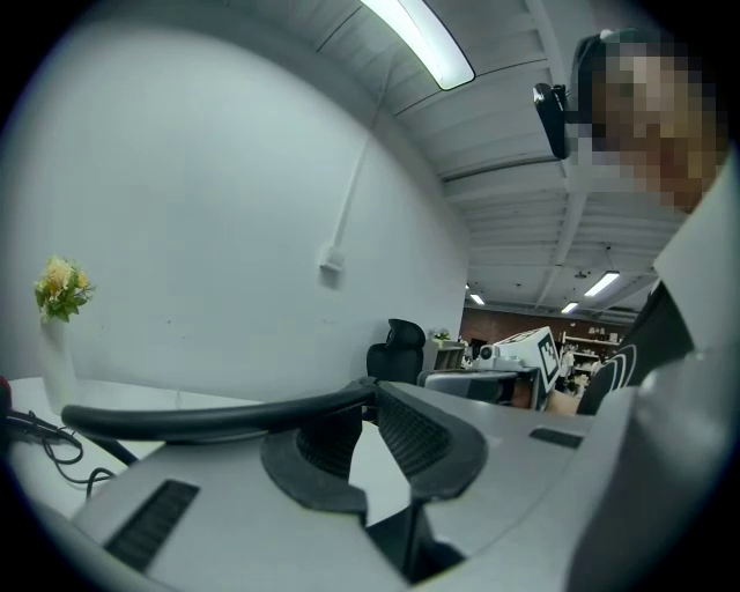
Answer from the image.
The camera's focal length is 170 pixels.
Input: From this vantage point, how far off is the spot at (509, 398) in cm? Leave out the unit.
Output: 14.3
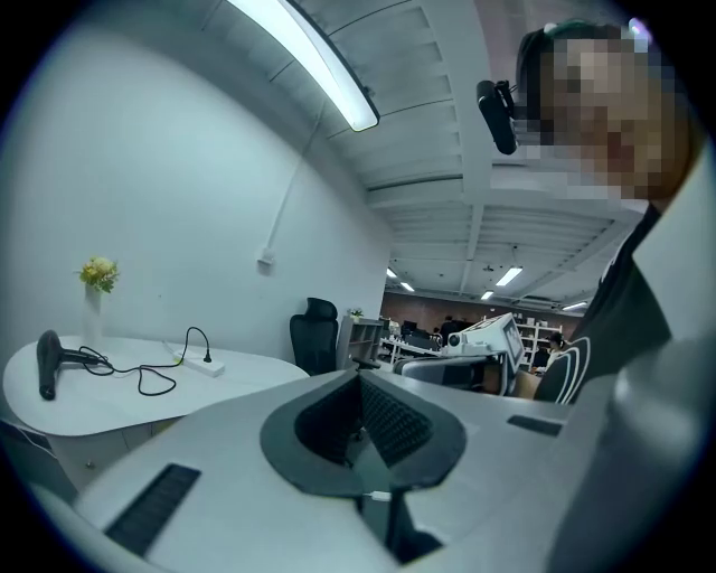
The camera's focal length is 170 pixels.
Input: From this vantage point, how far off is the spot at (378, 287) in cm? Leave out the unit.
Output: 246.3
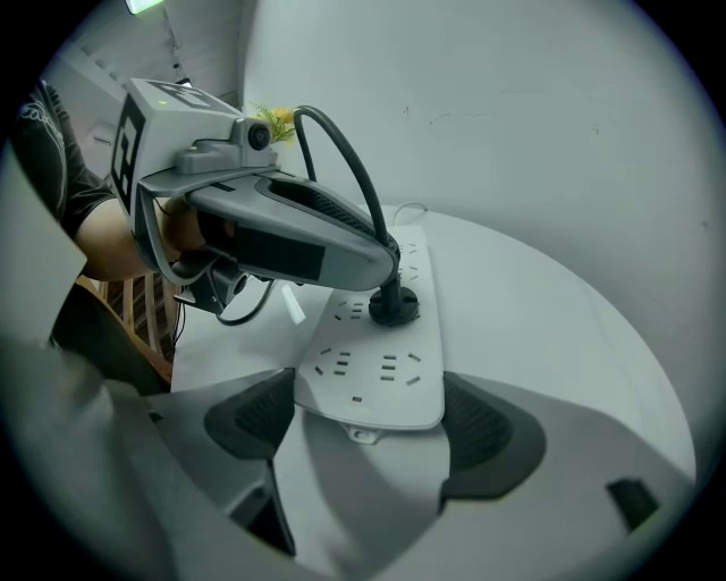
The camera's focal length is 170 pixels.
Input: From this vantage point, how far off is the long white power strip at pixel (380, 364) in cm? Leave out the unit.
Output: 9.8
